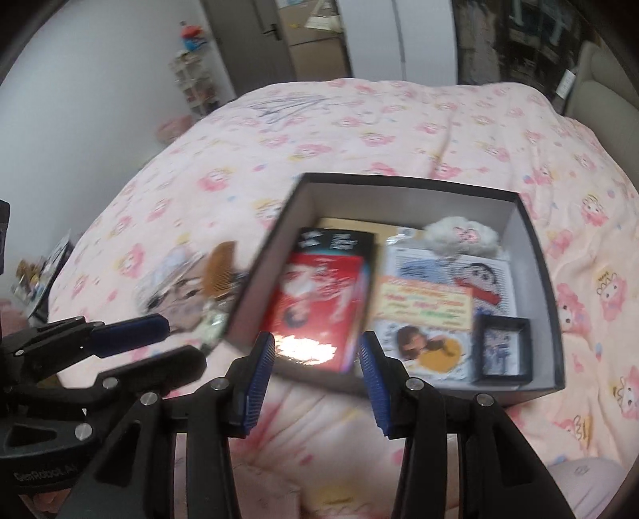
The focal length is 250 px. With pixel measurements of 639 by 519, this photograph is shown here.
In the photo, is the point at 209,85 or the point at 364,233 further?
the point at 209,85

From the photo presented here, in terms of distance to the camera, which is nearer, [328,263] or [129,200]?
[328,263]

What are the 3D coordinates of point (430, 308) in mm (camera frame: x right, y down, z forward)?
(119, 37, 237)

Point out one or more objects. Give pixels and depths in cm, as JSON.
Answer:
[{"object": "pink printed quilt", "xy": [399, 119], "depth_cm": 56.6}, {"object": "white shelf", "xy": [191, 80], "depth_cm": 157.2}]

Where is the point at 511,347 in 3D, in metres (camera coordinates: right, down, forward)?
(0.205, 0.079, 0.191)

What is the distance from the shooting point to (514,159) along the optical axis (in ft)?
1.289

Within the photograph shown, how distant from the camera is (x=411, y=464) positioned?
4.5 cm

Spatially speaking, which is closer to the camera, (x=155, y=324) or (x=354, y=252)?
(x=155, y=324)

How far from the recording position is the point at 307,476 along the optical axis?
0.184m

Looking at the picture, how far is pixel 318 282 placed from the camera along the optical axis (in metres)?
0.276

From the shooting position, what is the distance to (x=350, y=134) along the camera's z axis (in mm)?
548

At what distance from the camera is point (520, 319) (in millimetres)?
189

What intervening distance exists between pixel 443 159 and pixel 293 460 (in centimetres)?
56.9

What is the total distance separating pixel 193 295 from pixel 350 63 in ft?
6.275

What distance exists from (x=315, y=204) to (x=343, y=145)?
0.268m

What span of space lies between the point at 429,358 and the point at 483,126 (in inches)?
26.94

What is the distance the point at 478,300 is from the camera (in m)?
0.228

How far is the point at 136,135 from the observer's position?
1460mm
